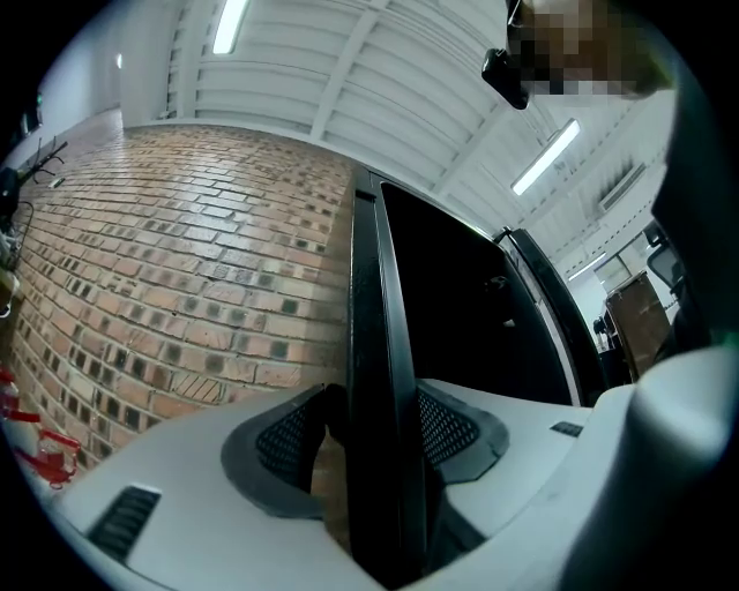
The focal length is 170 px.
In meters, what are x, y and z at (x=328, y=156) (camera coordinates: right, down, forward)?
(-0.309, -0.995, 1.060)

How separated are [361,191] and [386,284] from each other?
0.11m

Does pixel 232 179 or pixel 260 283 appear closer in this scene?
pixel 260 283

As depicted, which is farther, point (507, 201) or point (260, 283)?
point (507, 201)

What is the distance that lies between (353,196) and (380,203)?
0.087 ft

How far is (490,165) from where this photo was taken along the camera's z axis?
1541 mm

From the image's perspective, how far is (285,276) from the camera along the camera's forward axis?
468 millimetres

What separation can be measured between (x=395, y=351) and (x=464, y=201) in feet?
8.30

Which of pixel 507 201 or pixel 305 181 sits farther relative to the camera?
pixel 507 201

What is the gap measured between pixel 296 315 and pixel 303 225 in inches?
14.06

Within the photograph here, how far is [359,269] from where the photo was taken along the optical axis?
11.8 cm

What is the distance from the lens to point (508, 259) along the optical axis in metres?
0.31

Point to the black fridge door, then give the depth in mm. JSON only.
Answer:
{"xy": [387, 301], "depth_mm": 111}

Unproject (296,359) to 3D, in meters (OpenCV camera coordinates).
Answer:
(-0.174, 0.156, 0.372)

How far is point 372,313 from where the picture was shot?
0.346 ft

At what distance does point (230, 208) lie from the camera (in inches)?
19.41

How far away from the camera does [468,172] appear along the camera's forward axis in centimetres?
164.2

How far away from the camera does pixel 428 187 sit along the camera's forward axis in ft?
6.08
